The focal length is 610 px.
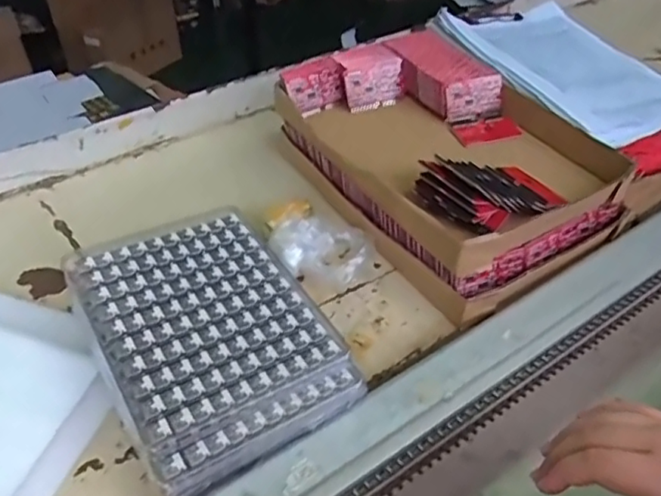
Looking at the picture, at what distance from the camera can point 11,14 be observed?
240.0 cm

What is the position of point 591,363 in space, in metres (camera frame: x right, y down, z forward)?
(0.256, 0.113, 0.594)

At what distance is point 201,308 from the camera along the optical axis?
45.6 cm

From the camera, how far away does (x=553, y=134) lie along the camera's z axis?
625 mm

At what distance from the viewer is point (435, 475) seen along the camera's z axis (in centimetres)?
51.0

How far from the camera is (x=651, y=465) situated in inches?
13.35

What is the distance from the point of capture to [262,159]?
0.746m

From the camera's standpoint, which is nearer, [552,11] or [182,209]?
[182,209]

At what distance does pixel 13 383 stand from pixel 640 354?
565mm

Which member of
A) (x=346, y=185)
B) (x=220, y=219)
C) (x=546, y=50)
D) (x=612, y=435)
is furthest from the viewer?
(x=546, y=50)

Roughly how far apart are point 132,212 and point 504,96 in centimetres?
43.9

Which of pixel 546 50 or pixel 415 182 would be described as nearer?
pixel 415 182

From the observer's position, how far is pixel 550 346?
48.6cm

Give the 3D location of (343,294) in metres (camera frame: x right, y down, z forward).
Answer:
(0.012, 0.042, 0.545)

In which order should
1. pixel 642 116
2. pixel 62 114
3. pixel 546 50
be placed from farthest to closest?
pixel 62 114, pixel 546 50, pixel 642 116

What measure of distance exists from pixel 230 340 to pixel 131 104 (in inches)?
46.91

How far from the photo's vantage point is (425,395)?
0.443 meters

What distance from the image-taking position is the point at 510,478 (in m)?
0.511

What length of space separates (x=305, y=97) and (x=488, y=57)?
0.247m

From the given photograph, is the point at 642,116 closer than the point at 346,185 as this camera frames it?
No

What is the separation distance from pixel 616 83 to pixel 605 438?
1.663ft

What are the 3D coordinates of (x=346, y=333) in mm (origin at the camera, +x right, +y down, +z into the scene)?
(14, 72, 512)

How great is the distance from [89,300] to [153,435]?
12.8 cm
